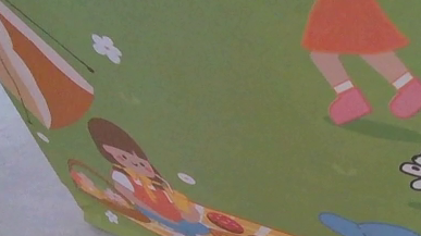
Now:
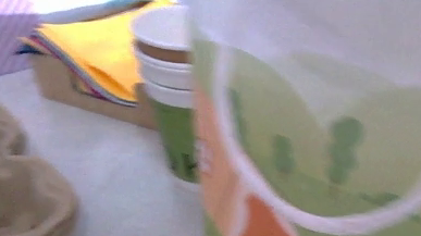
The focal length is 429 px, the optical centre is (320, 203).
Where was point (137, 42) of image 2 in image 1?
out of view
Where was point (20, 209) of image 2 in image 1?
out of view
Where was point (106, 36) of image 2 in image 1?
out of view
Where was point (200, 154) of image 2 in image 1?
out of view
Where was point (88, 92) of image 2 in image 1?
out of view
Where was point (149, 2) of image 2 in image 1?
out of view
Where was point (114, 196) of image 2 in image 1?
out of view
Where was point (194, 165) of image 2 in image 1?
hidden
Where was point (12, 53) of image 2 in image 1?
out of view
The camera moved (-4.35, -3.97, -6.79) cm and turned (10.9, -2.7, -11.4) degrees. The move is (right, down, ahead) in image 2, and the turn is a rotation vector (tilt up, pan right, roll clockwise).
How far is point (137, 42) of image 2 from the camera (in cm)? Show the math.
Same point in image 1: out of view, so can't triangulate
Depth by eye ≈ 30.1 cm
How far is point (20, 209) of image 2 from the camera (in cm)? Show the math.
Same point in image 1: out of view, so can't triangulate
Depth by eye ≈ 32.6 cm
